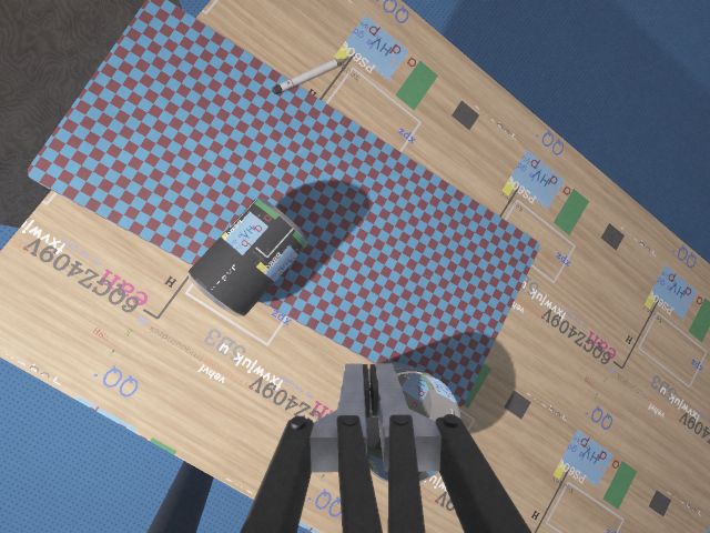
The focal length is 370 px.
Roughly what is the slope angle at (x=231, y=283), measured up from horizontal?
roughly 10 degrees
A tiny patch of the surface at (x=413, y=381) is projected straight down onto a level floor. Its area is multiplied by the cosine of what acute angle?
roughly 0 degrees
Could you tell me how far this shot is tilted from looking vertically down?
roughly 12 degrees
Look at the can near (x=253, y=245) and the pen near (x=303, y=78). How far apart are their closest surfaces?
roughly 5.4 inches
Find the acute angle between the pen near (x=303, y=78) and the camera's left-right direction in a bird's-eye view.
roughly 30 degrees
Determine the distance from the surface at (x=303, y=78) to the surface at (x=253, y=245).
roughly 8.8 inches
